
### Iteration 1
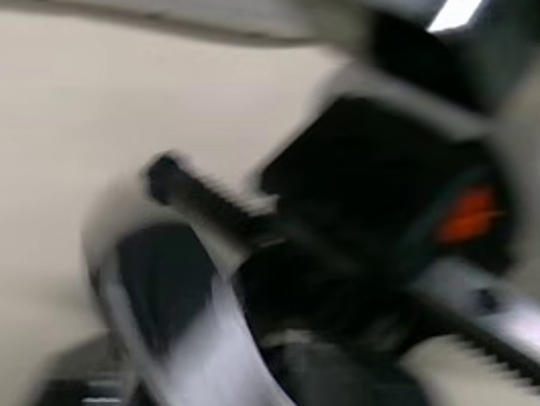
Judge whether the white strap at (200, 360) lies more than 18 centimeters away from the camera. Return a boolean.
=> False
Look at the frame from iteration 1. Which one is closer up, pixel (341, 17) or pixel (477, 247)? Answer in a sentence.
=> Pixel (341, 17) is closest.
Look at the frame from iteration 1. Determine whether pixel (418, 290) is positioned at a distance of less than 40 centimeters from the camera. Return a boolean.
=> True

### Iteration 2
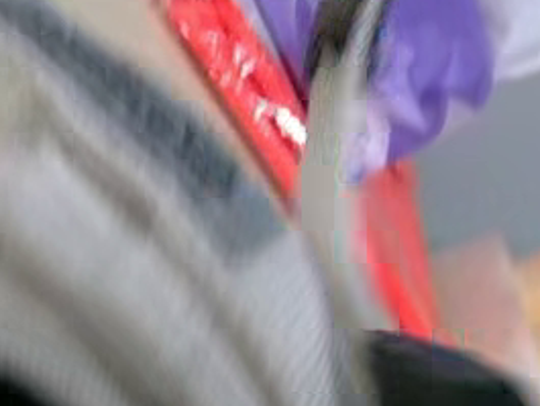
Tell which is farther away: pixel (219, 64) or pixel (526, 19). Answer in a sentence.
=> Pixel (526, 19) is further.
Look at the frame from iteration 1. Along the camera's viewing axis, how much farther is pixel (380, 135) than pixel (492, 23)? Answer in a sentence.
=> Pixel (380, 135) is 4.5 centimeters farther back.
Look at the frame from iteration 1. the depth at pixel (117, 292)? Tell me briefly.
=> Roughly 8.7 centimeters.
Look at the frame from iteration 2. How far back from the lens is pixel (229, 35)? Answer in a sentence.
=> Pixel (229, 35) sits about 29.4 centimeters away.
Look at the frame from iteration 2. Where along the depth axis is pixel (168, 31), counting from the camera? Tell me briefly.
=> Estimated at 30.0 centimeters.
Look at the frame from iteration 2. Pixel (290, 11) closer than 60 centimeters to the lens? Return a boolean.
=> True
